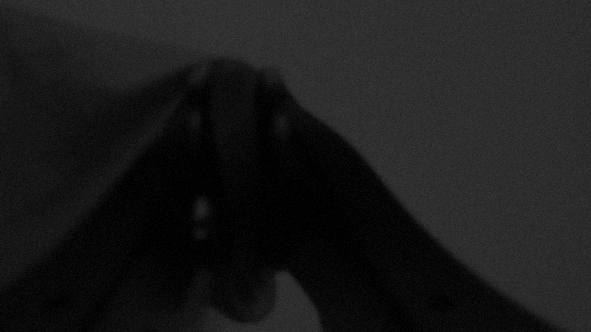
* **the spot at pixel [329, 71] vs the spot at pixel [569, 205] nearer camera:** spot at pixel [329, 71]
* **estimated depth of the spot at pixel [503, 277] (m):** 0.291
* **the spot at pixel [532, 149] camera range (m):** 0.297
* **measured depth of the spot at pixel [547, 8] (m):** 0.299
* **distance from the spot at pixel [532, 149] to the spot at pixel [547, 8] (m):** 0.086
